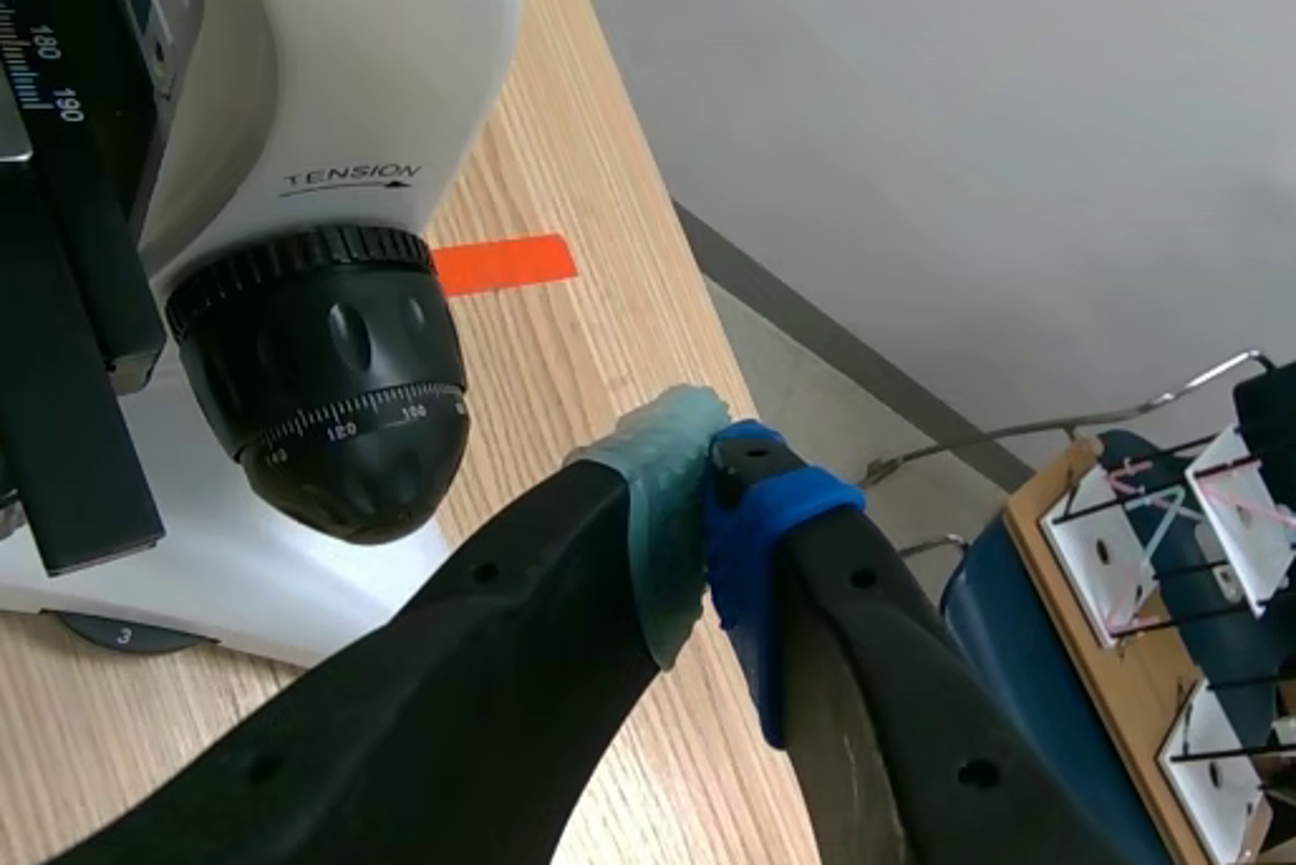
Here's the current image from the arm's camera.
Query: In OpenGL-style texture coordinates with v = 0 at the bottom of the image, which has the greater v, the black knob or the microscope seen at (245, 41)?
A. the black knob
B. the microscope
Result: B.
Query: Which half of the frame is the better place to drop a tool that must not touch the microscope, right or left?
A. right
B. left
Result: A.
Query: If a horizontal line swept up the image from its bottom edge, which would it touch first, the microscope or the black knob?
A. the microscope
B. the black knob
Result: B.
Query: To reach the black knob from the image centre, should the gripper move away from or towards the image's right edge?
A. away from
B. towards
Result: A.
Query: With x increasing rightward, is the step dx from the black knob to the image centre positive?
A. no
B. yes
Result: B.
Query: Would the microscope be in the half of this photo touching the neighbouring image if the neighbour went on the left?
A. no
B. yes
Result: B.
